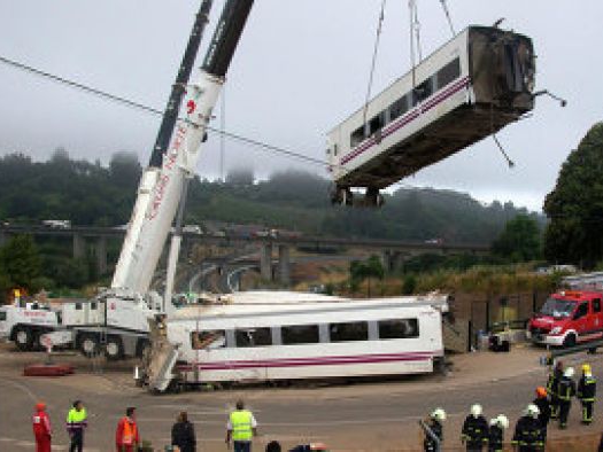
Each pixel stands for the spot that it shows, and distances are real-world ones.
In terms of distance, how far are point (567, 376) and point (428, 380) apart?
7.23 metres

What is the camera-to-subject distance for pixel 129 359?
1203 inches

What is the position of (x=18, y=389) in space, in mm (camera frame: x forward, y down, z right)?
(25213, 5788, -9991)

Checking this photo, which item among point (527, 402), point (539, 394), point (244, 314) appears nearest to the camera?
point (539, 394)

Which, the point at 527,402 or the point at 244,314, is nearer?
the point at 527,402

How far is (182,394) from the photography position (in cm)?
2366

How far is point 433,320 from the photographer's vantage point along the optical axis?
868 inches

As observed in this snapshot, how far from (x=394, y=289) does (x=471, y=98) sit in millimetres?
32433

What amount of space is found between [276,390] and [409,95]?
10.7m

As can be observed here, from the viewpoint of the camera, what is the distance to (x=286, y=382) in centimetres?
2386

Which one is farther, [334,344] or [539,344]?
[539,344]

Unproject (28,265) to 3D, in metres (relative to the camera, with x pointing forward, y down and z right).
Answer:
(54.90, 3.05, -21.05)

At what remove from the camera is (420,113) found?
1791 cm

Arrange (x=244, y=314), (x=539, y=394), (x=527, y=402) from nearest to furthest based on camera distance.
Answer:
(x=539, y=394) → (x=527, y=402) → (x=244, y=314)

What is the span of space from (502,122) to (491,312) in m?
19.3

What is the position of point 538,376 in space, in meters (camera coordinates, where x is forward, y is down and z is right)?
(22.85, 4.86, 7.61)

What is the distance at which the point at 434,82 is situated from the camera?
17.5 meters

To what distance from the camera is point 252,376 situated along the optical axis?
2351 cm

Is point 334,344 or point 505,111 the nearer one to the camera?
point 505,111

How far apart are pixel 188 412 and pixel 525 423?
34.0 feet

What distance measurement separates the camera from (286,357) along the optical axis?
909 inches

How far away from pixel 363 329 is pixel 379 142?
20.6 feet

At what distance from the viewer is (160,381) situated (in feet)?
76.0
